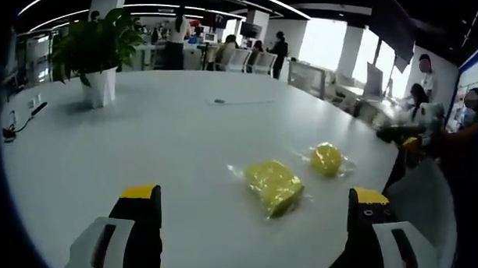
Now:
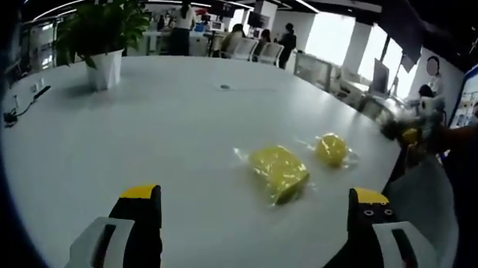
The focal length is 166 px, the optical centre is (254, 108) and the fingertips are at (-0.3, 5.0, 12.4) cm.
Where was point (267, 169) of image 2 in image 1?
[260, 184]
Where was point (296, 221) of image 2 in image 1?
[292, 233]
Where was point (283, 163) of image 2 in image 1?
[277, 178]
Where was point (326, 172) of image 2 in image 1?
[322, 182]
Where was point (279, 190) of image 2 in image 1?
[272, 204]
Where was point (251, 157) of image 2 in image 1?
[247, 173]
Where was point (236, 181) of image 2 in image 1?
[231, 197]
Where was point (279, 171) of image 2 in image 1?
[273, 185]
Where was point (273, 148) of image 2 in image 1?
[268, 162]
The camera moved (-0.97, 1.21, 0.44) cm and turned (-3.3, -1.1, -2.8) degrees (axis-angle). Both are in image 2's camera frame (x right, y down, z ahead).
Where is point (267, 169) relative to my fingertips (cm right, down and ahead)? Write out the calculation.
Match in image 1: (260, 184)
Lens distortion: small
With the camera's turn undone = (260, 184) rotated by (3.3, 1.1, 2.8) degrees = (260, 173)
Disparity in x = 260 - 267 = -7 px, too small to triangulate
Depth by eye: about 24.5 cm
Right of the camera: about 1.9 cm
Down from the camera: about 9.6 cm
From the fingertips = (right, down, depth) - fingertips = (1.9, 9.6, 24.5) - (-0.3, 5.0, 12.4) = (2.2, 4.6, 12.1) cm
Would closing now pinch that exact spot? no
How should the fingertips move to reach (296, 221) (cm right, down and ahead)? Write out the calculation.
Match in image 1: (292, 233)
Lens distortion: too large to triangulate
Depth by eye: about 20.2 cm
Right of the camera: about 6.3 cm
Down from the camera: about 17.2 cm
From the fingertips = (right, down, depth) - fingertips = (6.3, 17.2, 20.2) - (-0.3, 5.0, 12.4) = (6.6, 12.2, 7.8) cm
Would closing now pinch that exact spot? no
